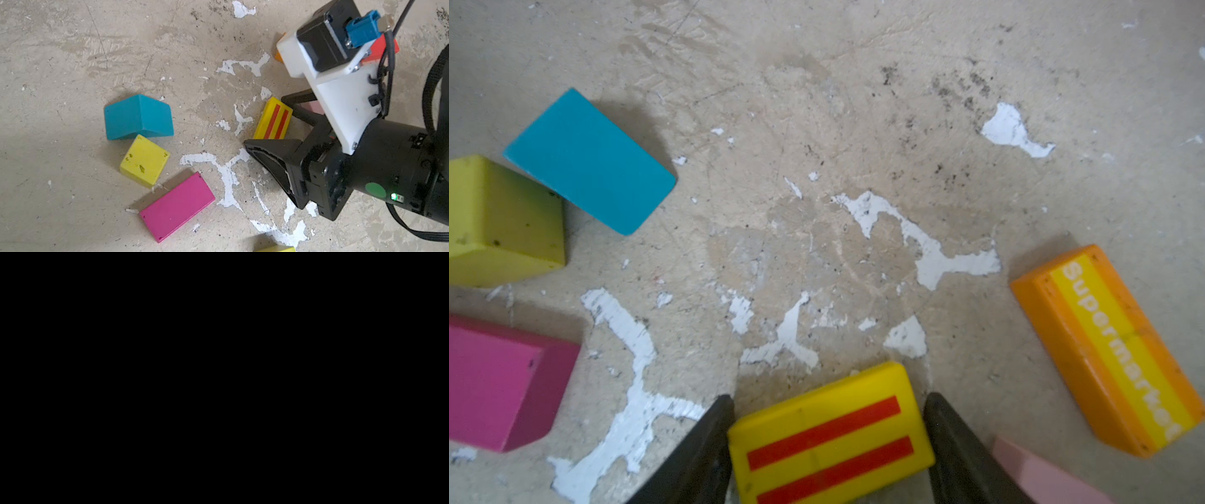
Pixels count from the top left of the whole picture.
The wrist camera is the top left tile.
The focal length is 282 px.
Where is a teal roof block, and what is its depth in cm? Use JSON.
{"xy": [138, 116], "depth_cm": 23.2}
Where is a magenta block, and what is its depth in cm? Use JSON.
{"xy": [176, 206], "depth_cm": 24.0}
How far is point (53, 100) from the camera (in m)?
0.237
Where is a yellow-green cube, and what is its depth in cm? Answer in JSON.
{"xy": [145, 160], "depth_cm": 22.5}
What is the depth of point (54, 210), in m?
0.221
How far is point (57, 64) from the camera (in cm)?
24.5
